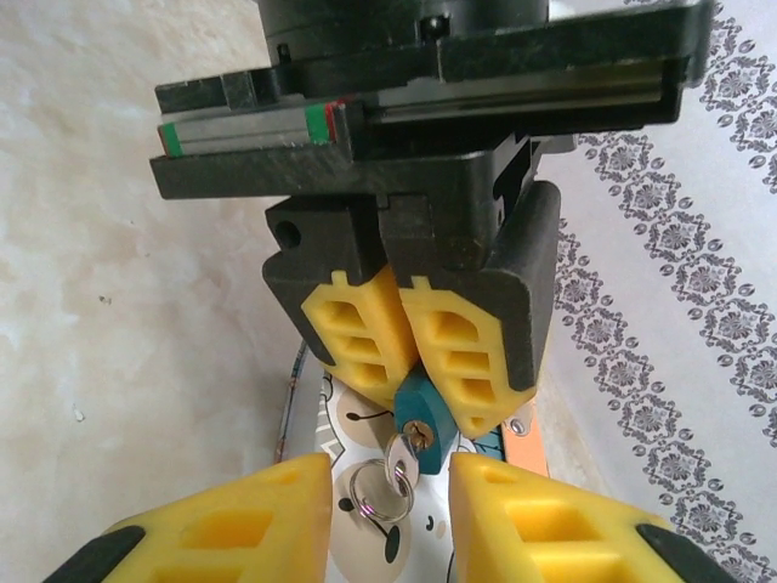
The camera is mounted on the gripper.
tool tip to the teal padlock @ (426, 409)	25 mm
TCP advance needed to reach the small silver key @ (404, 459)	23 mm
